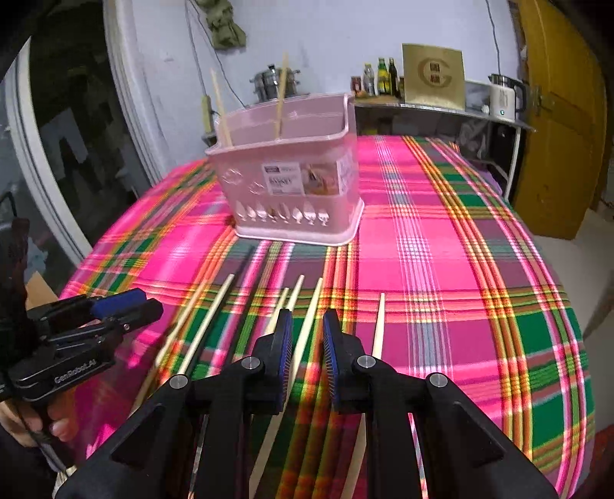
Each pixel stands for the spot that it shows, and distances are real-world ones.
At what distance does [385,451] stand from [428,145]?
547 millimetres

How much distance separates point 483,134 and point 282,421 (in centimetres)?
160.2

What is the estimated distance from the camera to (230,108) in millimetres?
1302

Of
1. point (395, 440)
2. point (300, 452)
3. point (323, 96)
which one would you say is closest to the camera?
point (395, 440)

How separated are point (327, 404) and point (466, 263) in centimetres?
17.3

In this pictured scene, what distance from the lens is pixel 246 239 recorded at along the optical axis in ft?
0.89

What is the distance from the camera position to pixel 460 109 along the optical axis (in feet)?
2.45

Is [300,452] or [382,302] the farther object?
[382,302]

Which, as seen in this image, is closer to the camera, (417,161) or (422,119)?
(417,161)

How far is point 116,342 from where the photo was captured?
0.362 feet

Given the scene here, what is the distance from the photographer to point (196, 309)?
0.20m

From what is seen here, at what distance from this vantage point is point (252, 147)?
18.9 cm

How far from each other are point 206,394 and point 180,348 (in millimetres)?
135

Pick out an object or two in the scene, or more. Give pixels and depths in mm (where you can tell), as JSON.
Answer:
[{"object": "kettle", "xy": [505, 96]}, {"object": "yellow door", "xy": [560, 115]}, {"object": "pale chopstick", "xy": [307, 330], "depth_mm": 171}]

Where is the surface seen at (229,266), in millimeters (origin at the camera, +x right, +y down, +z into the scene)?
(-79, 9, 240)

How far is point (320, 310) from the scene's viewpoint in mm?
182

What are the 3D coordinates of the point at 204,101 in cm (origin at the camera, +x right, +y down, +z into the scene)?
(-58.1, -90.0, 105.2)

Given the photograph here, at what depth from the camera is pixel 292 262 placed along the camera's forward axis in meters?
0.23
